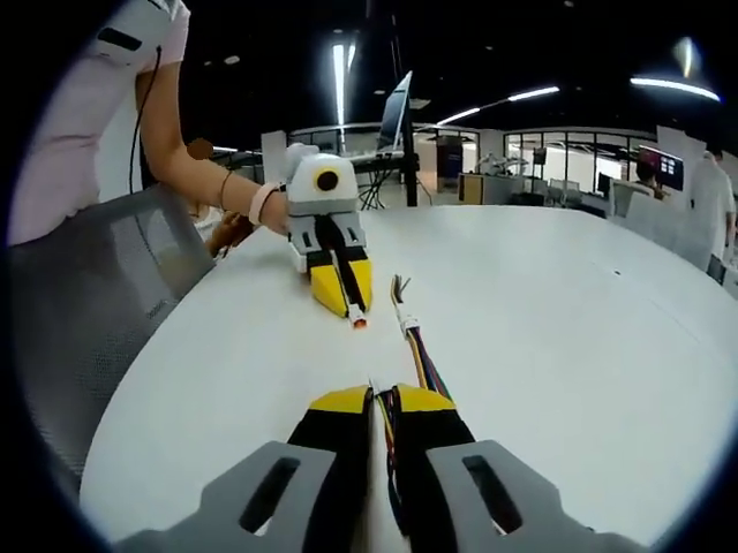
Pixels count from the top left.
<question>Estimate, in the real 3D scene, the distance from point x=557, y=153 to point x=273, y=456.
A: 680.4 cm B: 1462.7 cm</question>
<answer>A</answer>
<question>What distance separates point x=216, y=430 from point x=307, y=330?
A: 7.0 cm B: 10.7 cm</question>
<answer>B</answer>
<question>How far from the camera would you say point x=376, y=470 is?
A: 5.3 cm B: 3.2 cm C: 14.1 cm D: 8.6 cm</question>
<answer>D</answer>
